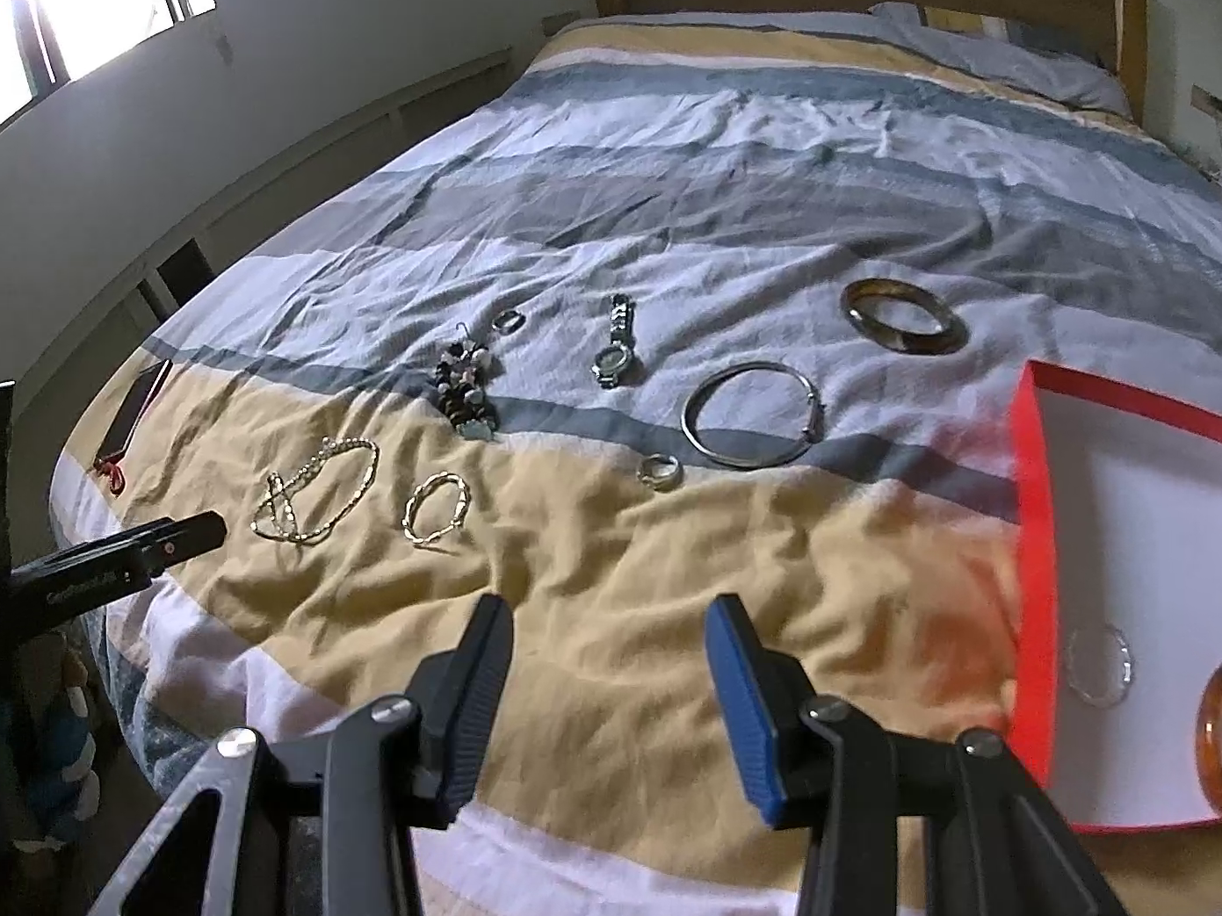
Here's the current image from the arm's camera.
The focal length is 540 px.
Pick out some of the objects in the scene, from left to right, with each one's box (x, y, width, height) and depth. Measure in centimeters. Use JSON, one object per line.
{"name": "silver twisted bracelet", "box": [251, 437, 129, 108], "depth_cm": 28.3}
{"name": "silver wristwatch", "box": [592, 293, 43, 96], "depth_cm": 31.0}
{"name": "silver ring", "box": [637, 453, 46, 39], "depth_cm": 25.1}
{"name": "silver ring", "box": [842, 278, 127, 77], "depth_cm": 26.9}

